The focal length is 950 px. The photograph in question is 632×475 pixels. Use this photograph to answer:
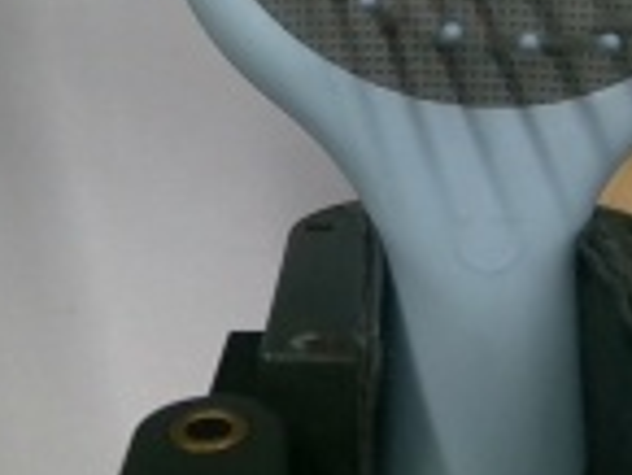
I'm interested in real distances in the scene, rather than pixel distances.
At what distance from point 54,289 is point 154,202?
0.042 m

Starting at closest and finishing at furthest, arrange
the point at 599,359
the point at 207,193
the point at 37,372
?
the point at 599,359
the point at 37,372
the point at 207,193

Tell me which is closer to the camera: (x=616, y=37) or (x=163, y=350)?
(x=616, y=37)

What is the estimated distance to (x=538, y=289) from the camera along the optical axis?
0.285 ft

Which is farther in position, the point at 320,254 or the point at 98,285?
the point at 98,285

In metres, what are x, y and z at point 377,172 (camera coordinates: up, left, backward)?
(0.006, -0.006, -0.088)

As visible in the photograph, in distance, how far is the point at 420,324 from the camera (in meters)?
0.087

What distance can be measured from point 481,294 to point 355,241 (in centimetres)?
1.3

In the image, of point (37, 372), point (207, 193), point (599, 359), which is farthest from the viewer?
point (207, 193)

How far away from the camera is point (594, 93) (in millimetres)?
88

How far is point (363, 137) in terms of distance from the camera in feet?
0.287

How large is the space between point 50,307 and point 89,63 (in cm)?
8.7

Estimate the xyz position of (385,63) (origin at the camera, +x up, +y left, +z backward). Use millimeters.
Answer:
(16, -7, -87)

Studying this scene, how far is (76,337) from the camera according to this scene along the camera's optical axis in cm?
28.8

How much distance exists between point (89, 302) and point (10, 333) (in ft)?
0.078

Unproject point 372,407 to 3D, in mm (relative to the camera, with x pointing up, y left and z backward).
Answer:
(-13, -5, -76)

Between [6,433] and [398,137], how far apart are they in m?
0.218

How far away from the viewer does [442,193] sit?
3.43 inches

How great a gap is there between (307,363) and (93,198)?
0.245m

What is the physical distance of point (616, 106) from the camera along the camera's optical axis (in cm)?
8.8

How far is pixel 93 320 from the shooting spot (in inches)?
11.45

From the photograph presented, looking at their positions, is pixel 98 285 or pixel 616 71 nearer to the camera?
pixel 616 71

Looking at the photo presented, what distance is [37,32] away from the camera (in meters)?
0.327
